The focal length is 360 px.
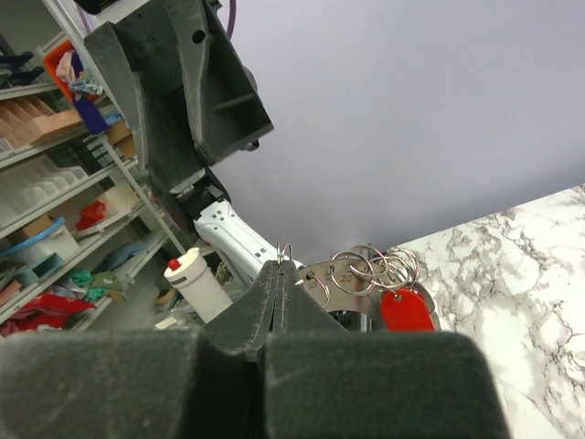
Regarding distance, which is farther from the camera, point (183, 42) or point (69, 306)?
point (69, 306)

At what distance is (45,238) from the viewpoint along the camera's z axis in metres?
1.867

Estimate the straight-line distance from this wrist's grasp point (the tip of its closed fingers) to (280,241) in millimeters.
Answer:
676

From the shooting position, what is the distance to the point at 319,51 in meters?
0.615

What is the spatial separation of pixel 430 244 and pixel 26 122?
2168mm

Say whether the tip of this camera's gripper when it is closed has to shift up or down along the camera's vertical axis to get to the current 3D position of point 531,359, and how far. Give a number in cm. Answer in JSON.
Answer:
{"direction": "down", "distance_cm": 13.5}

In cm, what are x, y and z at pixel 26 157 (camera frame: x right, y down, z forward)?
(-156.9, -37.3, 207.5)

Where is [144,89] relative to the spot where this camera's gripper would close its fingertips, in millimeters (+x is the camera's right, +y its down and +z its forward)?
(-77, -93, 48)

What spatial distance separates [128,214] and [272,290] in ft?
8.592

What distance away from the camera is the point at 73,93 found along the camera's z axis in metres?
2.132

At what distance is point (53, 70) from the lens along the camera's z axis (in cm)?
209.4

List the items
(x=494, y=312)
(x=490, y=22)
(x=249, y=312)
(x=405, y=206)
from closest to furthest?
1. (x=249, y=312)
2. (x=494, y=312)
3. (x=490, y=22)
4. (x=405, y=206)

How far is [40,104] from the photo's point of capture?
6.884 ft

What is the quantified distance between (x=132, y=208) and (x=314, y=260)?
2.080 metres

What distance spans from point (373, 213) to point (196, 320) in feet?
1.557

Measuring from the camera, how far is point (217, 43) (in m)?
0.209

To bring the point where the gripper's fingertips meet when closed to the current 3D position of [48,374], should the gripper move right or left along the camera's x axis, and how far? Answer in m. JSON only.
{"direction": "left", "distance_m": 0.016}

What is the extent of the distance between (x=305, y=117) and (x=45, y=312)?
174.9cm

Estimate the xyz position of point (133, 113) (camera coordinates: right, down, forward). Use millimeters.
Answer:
(-84, -56, 187)

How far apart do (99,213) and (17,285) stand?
79.3 centimetres

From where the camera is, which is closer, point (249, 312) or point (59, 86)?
point (249, 312)

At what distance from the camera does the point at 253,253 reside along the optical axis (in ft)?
1.702

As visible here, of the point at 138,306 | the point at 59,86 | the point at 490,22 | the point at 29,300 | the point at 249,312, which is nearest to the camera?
the point at 249,312

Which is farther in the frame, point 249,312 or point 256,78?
point 256,78

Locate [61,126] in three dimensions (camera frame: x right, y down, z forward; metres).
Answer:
(-1.347, -0.547, 2.050)

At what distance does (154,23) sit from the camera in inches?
8.42

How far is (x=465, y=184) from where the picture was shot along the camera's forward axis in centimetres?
67.6
